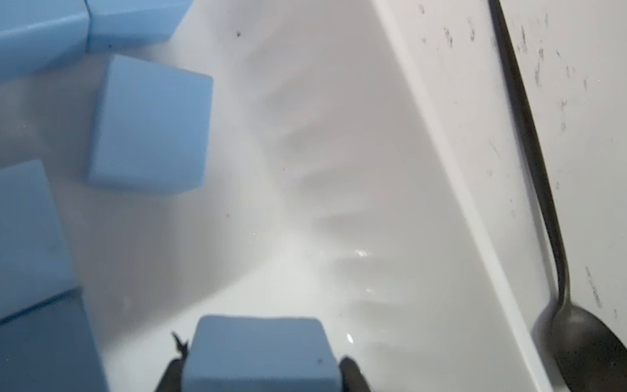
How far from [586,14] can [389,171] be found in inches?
9.58

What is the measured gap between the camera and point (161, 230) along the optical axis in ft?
0.45

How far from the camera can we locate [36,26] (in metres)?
0.10

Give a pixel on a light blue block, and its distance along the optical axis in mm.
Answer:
(259, 376), 87 mm

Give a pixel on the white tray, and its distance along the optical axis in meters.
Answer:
[318,76], 0.133 meters

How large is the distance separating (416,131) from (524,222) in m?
0.14

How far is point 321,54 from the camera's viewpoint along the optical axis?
0.421 ft

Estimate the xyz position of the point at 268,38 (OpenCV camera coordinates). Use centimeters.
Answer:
(-1.6, -5.1, 14.3)

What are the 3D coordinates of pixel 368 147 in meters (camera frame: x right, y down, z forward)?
(0.016, -0.014, 0.131)

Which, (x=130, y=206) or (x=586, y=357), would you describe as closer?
(x=130, y=206)

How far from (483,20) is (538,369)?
0.17 m

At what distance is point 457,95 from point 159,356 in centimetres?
17.2

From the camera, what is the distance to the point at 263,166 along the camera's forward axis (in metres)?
0.16

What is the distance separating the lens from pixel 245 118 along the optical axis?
0.15 metres

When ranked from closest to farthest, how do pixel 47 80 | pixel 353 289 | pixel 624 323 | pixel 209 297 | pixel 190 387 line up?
pixel 190 387 < pixel 47 80 < pixel 209 297 < pixel 353 289 < pixel 624 323

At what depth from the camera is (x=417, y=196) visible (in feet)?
0.41

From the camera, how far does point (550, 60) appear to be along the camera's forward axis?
262 mm

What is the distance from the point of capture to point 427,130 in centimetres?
11.4

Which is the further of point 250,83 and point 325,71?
point 250,83
